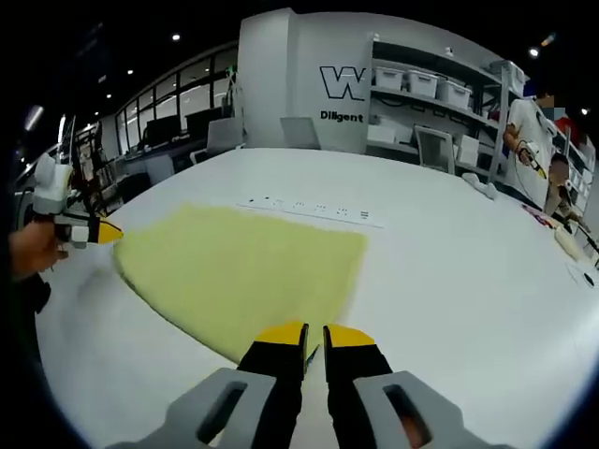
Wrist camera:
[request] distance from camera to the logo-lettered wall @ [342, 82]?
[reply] Depth: 184.8 cm.
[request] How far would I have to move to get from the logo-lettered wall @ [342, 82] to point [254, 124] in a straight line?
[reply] ~121.1 cm
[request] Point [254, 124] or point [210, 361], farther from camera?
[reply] That's point [254, 124].
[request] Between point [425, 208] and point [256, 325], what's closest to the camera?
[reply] Point [256, 325], by the look of it.
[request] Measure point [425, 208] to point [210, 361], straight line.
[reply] My estimate is 46.7 cm.
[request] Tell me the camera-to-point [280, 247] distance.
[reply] About 26.2 cm.
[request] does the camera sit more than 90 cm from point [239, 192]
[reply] No
